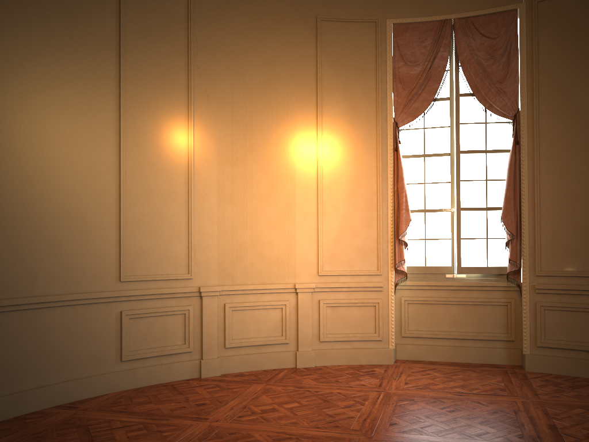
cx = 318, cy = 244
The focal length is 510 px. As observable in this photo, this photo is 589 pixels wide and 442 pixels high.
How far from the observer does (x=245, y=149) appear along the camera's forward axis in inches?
208

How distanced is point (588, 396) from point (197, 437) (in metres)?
3.19

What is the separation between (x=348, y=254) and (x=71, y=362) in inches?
112

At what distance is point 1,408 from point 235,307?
2.16 meters

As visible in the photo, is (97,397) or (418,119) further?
(418,119)

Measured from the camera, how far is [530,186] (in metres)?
5.19

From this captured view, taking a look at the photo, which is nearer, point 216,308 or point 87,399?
point 87,399

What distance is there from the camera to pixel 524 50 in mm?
5226

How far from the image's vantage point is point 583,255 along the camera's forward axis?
4933 mm

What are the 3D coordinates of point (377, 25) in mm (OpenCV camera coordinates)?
(652, -2396, 5586)

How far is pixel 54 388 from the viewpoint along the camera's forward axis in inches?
161

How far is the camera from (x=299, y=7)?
5508mm

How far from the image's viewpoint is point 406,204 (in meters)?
5.43

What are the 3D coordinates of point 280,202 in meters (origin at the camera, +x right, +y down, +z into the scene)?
(-0.40, -0.44, 5.42)

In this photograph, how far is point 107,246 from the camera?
449cm

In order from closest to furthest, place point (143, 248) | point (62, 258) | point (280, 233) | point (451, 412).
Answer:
point (451, 412), point (62, 258), point (143, 248), point (280, 233)

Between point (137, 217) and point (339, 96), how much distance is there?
2.50 metres

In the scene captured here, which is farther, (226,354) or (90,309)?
(226,354)

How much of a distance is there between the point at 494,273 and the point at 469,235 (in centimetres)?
49

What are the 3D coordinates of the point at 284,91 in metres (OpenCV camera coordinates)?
(-0.36, -1.64, 5.45)

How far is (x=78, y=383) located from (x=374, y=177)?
11.4 ft

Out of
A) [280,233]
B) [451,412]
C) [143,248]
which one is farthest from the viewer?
[280,233]

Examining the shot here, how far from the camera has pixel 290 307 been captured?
5.43 m
